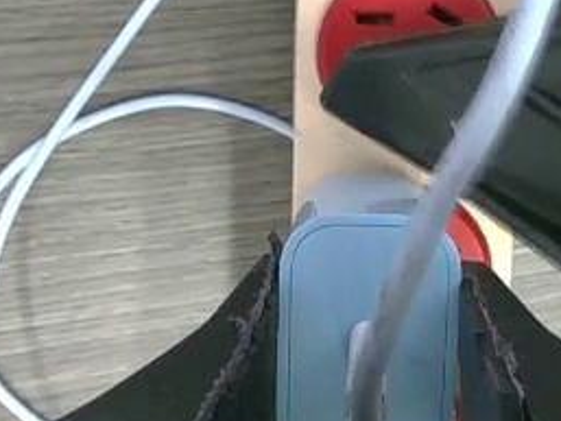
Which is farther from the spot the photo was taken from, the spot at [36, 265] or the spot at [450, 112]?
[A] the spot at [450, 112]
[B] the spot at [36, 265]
B
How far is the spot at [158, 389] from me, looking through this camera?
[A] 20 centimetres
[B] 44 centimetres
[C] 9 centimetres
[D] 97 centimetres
C
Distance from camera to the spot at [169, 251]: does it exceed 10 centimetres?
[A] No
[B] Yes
B
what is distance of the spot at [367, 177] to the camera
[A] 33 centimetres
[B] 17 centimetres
B
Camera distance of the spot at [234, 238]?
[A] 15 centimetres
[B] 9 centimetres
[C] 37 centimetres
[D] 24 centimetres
D
